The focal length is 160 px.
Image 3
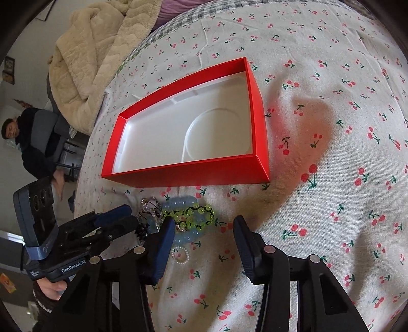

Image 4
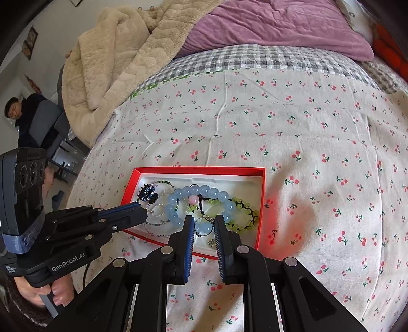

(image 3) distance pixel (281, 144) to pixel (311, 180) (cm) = 4.7
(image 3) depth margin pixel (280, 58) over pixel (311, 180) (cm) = 5.0
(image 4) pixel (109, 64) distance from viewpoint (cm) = 46.8
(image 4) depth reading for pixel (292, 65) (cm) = 24.1
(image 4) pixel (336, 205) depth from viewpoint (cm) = 13.1
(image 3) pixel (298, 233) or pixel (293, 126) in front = pixel (298, 233)
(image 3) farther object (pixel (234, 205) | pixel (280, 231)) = pixel (234, 205)
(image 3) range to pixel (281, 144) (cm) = 12.2
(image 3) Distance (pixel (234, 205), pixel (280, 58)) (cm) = 18.7
